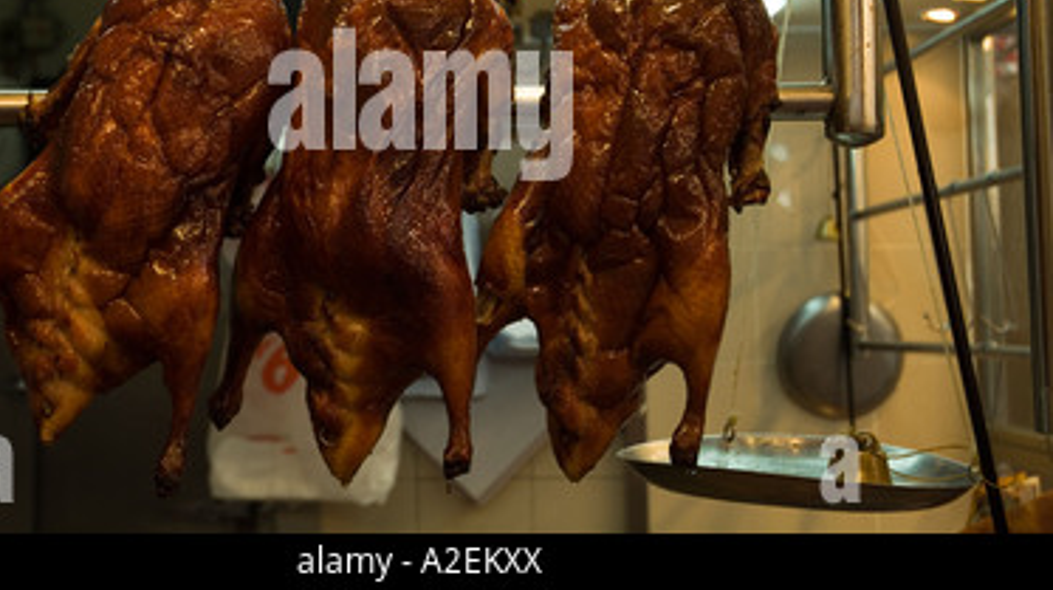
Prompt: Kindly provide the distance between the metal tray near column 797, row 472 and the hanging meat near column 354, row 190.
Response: 0.50 meters.

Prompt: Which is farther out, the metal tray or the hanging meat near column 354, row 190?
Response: The metal tray.

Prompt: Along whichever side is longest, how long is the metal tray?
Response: 0.28 meters.

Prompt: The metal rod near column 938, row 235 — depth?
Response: 1.59 meters.

